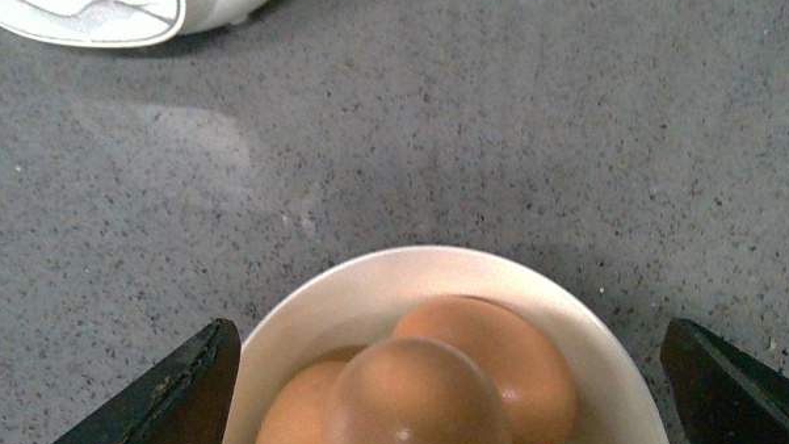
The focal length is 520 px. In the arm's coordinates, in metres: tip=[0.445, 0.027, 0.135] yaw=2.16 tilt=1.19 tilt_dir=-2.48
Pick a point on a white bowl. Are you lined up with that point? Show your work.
White bowl: at (345, 314)
Spot straight below the gripper: (440, 342)
Offset right in the picture ≈ -0.031 m
Offset up in the picture ≈ 0.029 m
Picture right, in the arm's axes = (cos(yaw), sin(yaw)) = (cos(2.16), sin(2.16)) = (-0.556, 0.831)
Picture up, in the arm's axes = (-sin(yaw), cos(yaw)) = (-0.831, -0.556)
Move = offset right * picture right + offset up * picture up = -0.031 * (-0.556, 0.831) + 0.029 * (-0.831, -0.556) = (-0.007, -0.042) m
Target = tip + move = (0.445, 0.027) + (-0.007, -0.042) = (0.438, -0.015) m
Distance to move = sqrt((-0.007)^2 + (-0.042)^2) = 0.043 m
Lined up (within 0.02 m)? 0.043 >= 0.02, so no
